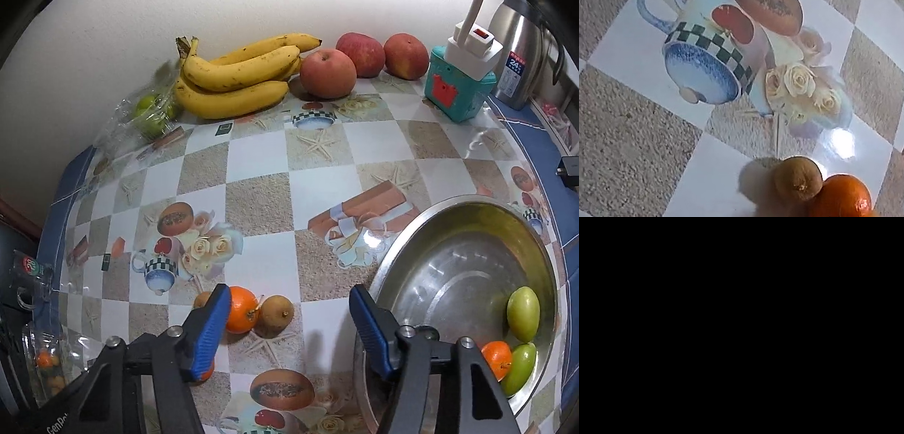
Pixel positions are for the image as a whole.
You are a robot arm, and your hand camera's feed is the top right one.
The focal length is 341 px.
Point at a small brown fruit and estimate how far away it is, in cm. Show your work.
Location: (798, 178)
Edge pixels: (789, 157), (805, 201)
Size in the image = √((805 − 789)² + (201 − 157)²) = 47 px
Physical size ≈ 2.4 cm
Distance from the camera = focal length × physical size ÷ size in the image = 341 × 2.4 ÷ 47 = 17.4 cm
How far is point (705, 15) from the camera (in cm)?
17.8
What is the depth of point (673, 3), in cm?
17.3
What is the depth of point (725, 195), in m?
0.168
